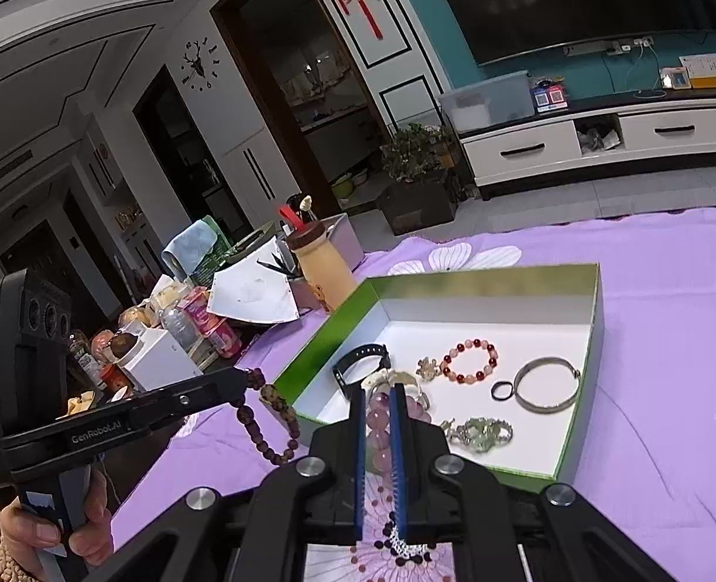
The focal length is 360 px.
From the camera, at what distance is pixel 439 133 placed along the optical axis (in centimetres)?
187.2

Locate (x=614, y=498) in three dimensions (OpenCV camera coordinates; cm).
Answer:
(16.9, 13.7, 16.4)

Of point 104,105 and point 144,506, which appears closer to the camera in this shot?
point 144,506

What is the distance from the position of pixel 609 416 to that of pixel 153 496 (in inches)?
20.94

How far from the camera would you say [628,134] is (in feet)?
4.02

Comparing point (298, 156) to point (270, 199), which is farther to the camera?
point (270, 199)

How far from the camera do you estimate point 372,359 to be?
1.379 feet

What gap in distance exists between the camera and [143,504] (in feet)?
1.20

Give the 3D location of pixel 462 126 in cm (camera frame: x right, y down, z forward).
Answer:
(52.5, -85.6, 166.7)

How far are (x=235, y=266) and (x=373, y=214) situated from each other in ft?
6.58

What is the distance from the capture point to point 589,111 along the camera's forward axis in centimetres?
128.7

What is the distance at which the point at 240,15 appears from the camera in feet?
7.40

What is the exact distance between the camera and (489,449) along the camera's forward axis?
0.822ft

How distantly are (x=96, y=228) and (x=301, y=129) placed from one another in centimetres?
317.5

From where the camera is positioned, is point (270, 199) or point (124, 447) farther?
point (270, 199)

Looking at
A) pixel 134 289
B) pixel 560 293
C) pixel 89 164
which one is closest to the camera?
pixel 560 293

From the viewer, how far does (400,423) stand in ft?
0.32

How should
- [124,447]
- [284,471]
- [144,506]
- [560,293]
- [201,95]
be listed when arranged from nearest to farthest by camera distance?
[284,471], [560,293], [144,506], [124,447], [201,95]

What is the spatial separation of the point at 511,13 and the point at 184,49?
2.63m

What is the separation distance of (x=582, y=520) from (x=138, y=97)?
4.27 meters

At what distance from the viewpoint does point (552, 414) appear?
0.25 m

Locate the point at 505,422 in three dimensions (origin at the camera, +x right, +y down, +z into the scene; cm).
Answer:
(11.8, 10.6, 26.0)

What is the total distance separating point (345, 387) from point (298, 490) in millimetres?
299
